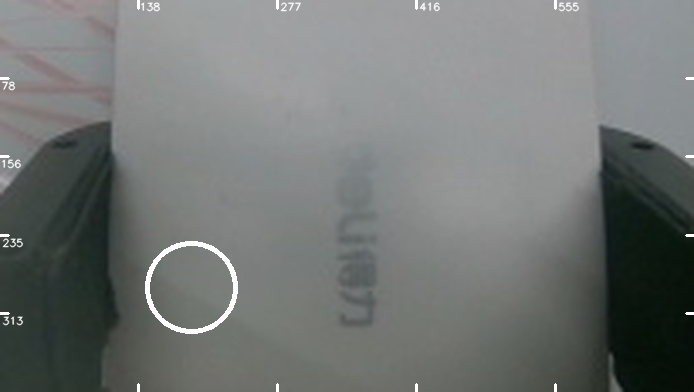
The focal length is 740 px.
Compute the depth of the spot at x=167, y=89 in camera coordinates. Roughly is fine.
9 cm
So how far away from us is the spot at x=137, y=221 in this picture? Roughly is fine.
9 cm
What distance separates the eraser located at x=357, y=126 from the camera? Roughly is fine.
9 cm
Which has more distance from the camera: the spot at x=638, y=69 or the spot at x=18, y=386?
the spot at x=638, y=69
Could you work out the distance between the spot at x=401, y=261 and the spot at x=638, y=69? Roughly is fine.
6 cm
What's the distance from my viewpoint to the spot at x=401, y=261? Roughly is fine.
9 cm
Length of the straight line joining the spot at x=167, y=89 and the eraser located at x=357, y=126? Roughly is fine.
2 cm
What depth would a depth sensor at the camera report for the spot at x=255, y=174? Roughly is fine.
9 cm
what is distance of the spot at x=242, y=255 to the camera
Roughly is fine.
9 cm
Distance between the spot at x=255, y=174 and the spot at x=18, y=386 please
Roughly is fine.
3 cm
